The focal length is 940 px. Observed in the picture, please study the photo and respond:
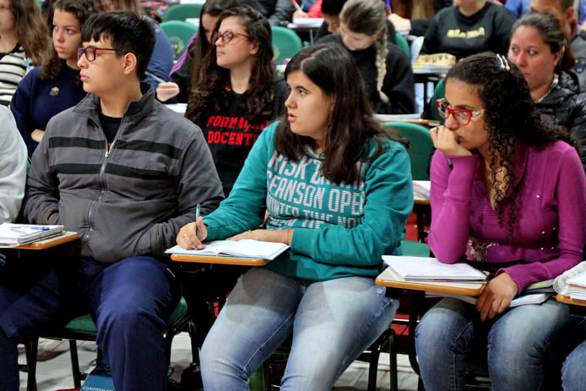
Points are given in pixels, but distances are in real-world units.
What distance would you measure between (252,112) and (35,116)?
0.91 meters

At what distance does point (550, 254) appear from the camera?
2549 mm

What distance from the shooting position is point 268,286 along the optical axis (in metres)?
2.60

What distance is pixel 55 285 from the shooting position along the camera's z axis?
2.70 metres

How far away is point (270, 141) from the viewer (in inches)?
109

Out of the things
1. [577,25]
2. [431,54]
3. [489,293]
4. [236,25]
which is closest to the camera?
[489,293]

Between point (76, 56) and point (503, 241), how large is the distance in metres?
1.97

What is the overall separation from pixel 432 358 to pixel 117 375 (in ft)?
2.70

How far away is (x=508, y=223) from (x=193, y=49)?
2341 millimetres

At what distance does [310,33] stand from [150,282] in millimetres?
4200

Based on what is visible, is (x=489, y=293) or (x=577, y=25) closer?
(x=489, y=293)

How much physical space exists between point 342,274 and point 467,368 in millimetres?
414

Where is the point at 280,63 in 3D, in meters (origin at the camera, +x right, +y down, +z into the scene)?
(-0.07, -0.72, 5.12)

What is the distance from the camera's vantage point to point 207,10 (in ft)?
13.2

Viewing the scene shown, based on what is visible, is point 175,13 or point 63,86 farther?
point 175,13

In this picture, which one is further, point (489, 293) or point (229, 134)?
point (229, 134)

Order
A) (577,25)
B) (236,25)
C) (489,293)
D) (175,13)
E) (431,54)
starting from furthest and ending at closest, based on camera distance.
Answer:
(175,13) → (431,54) → (577,25) → (236,25) → (489,293)

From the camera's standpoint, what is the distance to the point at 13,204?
9.54ft

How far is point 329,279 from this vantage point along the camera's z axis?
8.54 feet

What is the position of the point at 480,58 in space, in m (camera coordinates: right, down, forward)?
(0.50, -0.37, 2.54)

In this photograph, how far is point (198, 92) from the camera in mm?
3548

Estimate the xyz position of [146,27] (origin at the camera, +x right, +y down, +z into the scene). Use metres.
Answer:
(-0.47, -0.54, 2.99)

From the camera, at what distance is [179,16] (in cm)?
637
